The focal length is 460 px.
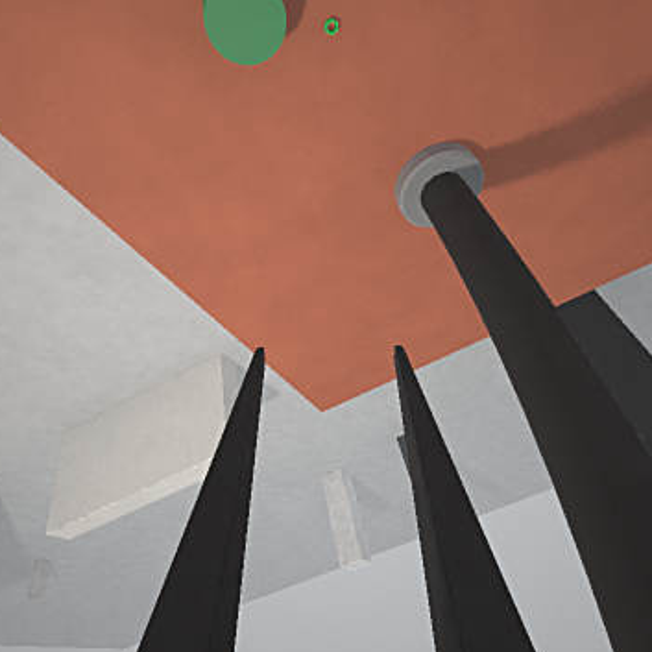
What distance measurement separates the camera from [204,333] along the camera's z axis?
1.710 metres

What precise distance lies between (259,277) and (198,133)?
17.8 cm

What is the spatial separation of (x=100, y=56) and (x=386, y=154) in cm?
25.3

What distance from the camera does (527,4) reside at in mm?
365

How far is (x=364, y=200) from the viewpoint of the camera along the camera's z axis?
476 millimetres

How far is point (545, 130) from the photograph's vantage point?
1.501ft

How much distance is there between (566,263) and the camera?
2.033 feet

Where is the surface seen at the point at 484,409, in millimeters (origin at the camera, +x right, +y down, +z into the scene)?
(913, 471, 2656)

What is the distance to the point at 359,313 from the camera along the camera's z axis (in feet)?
1.995

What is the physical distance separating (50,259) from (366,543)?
220.6cm

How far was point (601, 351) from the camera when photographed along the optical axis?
4.776ft

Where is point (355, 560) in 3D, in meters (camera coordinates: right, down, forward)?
(0.160, 1.248, 2.511)

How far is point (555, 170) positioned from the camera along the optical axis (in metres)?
0.499
